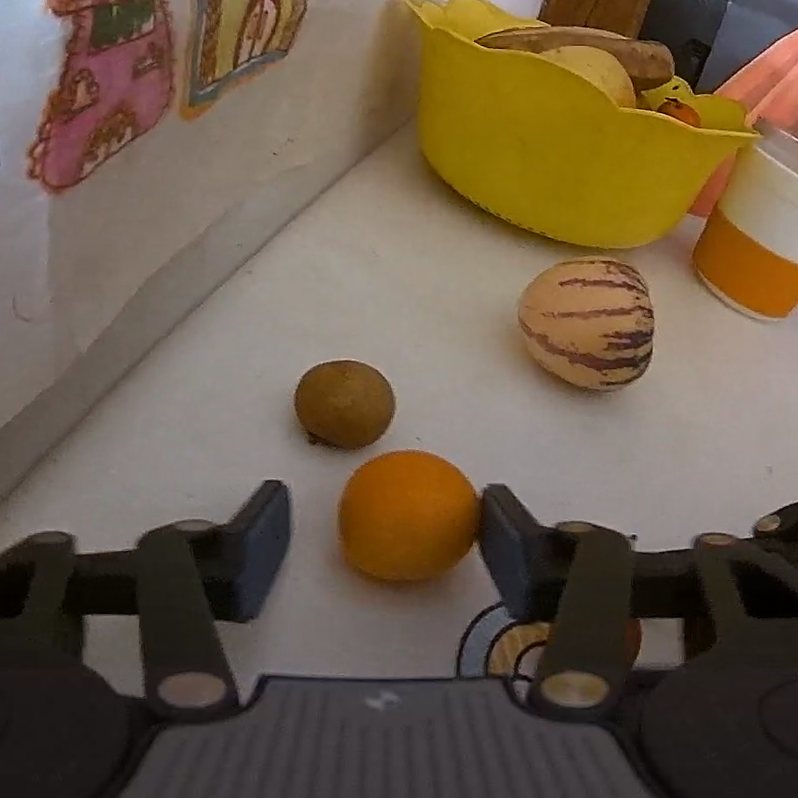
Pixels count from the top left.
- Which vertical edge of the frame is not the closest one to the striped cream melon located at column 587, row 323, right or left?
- Left.
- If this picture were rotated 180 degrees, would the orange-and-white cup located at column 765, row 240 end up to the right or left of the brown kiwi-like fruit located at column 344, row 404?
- Left.
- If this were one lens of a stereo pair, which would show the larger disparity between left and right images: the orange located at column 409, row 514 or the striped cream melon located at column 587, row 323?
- The orange.
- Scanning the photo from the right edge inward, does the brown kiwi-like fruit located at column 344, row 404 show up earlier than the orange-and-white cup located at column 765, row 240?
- No.
